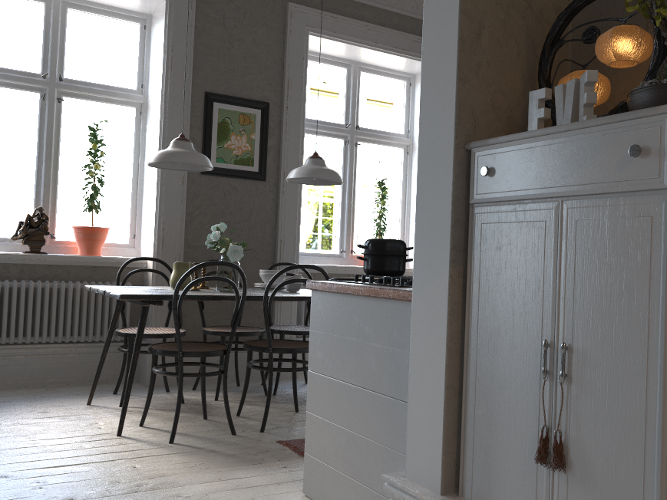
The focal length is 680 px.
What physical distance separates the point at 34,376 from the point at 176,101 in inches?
84.4

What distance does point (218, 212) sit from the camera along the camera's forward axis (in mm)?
5127

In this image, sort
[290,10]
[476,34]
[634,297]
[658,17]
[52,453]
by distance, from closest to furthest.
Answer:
[634,297]
[658,17]
[476,34]
[52,453]
[290,10]

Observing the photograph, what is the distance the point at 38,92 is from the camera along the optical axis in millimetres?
4874

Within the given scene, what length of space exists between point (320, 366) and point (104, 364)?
2794mm

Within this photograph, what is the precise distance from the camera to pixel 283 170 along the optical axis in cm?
536

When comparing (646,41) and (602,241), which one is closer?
(602,241)

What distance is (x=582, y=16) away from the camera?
2.12 m

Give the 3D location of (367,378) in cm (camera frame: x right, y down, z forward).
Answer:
(12, 45, 236)

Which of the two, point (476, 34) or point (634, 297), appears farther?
point (476, 34)

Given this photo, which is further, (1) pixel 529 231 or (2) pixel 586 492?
(1) pixel 529 231

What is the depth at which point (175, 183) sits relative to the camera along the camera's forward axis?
4934 millimetres

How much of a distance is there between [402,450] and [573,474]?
69cm

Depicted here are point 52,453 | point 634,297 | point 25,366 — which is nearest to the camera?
point 634,297

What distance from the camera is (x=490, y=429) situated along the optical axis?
1.82 meters

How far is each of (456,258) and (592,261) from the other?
451 mm

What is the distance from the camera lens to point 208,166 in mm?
3960

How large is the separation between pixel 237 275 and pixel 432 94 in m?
2.25

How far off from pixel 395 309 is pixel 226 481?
46.4 inches

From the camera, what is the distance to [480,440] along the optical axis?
185 cm

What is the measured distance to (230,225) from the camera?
5176 mm

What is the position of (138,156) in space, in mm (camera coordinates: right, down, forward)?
(-1484, -717, 5223)

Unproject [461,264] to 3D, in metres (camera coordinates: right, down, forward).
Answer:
(0.37, 0.04, 1.94)
